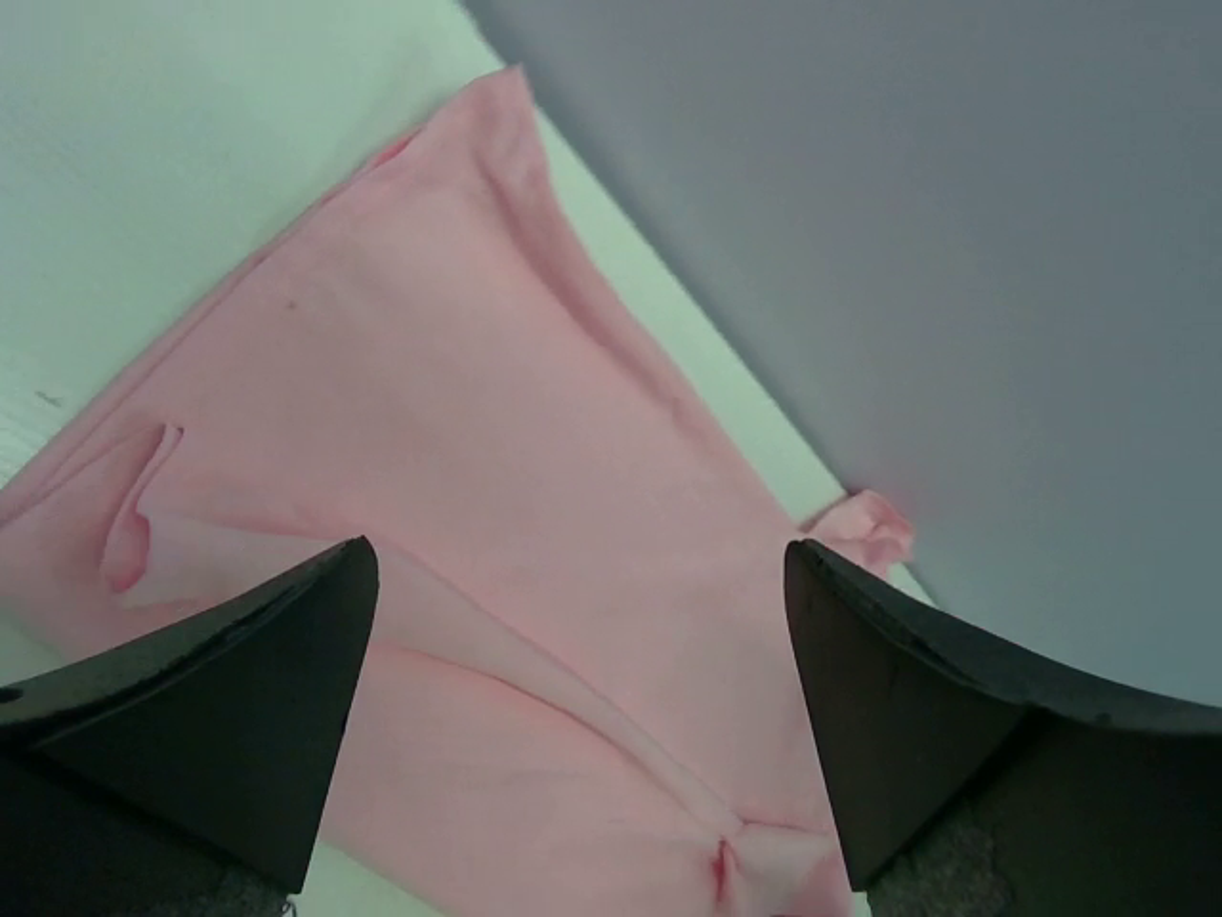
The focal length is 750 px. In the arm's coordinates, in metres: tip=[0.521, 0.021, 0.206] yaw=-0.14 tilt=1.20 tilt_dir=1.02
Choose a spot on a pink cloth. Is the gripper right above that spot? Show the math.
Pink cloth: at (422, 377)
Where the gripper would land: (239, 559)
Offset right in the picture: about 0.073 m
Offset up in the picture: about 0.083 m
Picture right, in the arm's axes = (cos(yaw), sin(yaw)) = (cos(-0.14), sin(-0.14)) = (0.990, -0.140)
Picture up, in the arm's axes = (-sin(yaw), cos(yaw)) = (0.140, 0.990)
Move = offset right * picture right + offset up * picture up = 0.073 * (0.990, -0.140) + 0.083 * (0.140, 0.990) = (0.084, 0.072) m
New position = tip + move = (0.521, 0.021) + (0.084, 0.072) = (0.605, 0.093) m
Length of the move = sqrt(0.084^2 + 0.072^2) = 0.111 m
Lined up (within 0.02 m)? 0.111 >= 0.02, so no
